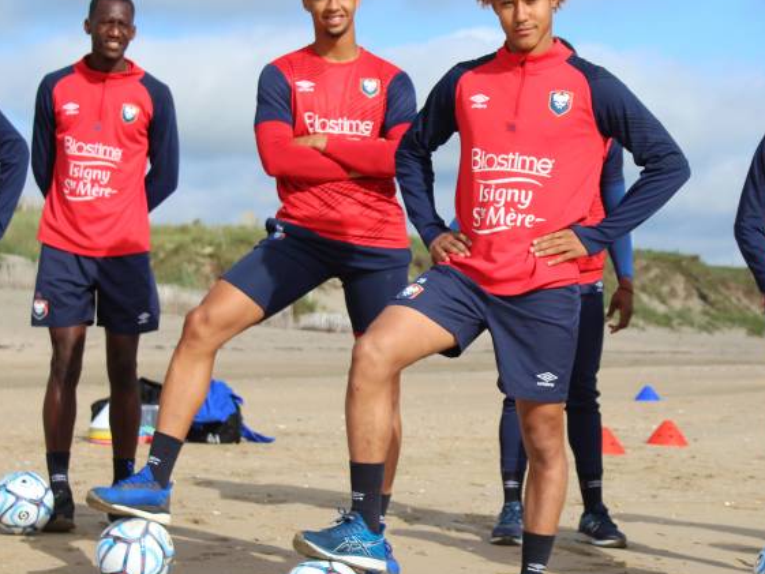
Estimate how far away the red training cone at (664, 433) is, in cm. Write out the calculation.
Edges: (646, 440), (688, 443)
True size ~ 38.2 cm
Size in pixels = sqrt((688 - 646)**2 + (443 - 440)**2) = 42 px
Focal length ~ 1520 px
Depth = focal length * true size / size in pixels = 1520 * 38.2 / 42 = 1382.5 cm
